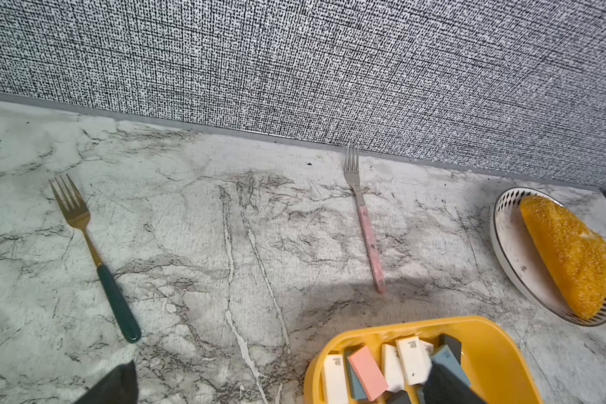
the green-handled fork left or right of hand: Left
